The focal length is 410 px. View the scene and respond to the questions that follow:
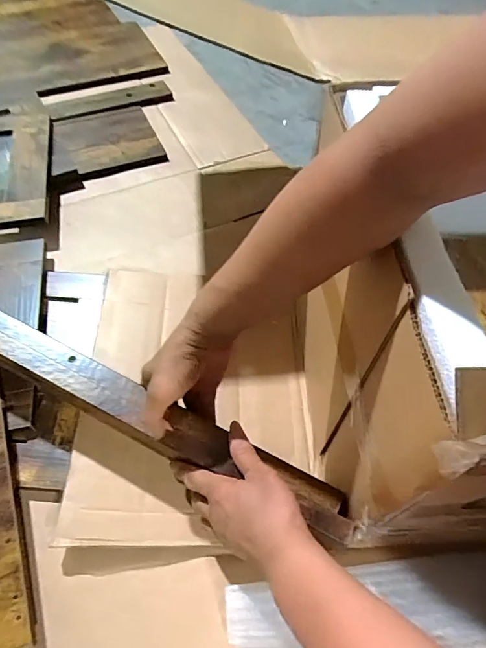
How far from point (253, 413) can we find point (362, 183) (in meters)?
0.327

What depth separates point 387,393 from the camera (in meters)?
0.279

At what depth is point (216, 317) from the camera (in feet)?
1.093

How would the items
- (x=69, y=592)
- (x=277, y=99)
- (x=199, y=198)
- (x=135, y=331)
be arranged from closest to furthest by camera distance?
(x=69, y=592)
(x=135, y=331)
(x=199, y=198)
(x=277, y=99)

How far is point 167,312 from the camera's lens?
1.876ft

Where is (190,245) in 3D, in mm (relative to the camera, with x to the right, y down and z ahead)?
(-83, -125, 660)

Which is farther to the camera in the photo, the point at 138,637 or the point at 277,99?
the point at 277,99

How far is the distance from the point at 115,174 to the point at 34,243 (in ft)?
0.727

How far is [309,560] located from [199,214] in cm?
56.5

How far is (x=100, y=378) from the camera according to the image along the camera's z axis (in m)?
0.419

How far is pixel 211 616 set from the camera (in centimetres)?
39.7

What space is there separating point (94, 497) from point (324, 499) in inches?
9.20

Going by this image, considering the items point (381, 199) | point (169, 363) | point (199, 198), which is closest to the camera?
point (381, 199)

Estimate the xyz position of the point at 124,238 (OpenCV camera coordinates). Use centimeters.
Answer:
(-19.6, -14.0, 68.0)

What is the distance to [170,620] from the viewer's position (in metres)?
0.392

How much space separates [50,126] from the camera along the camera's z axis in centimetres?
80.6

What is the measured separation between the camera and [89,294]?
584mm

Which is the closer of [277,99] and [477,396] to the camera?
[477,396]

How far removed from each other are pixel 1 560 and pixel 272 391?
1.060 feet

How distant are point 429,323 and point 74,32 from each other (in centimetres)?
132.1

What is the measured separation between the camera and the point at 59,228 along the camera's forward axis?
2.236ft

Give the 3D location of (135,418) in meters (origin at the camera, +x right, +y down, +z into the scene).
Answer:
(-0.103, 0.090, 0.396)

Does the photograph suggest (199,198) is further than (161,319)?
Yes
